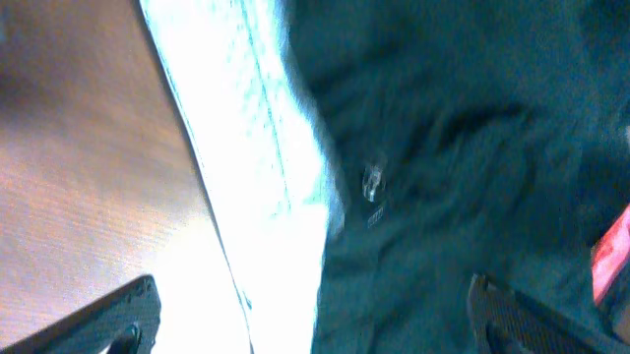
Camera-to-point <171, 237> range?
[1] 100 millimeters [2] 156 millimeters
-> 2
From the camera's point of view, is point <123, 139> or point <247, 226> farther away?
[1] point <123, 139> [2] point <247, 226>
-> 2
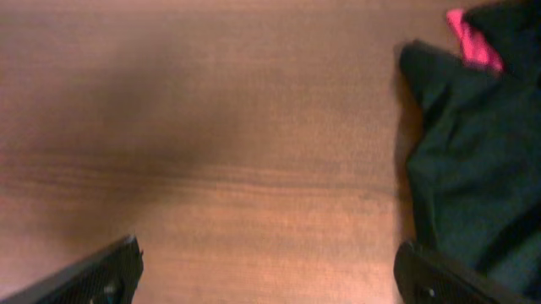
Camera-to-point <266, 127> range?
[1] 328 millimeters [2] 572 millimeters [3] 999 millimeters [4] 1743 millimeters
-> 1
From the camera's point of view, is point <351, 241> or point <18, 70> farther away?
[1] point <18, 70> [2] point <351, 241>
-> 1
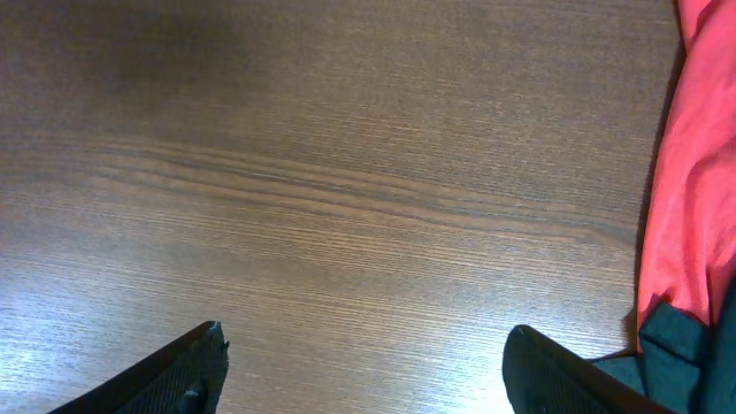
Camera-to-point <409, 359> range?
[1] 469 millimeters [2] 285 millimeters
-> 2
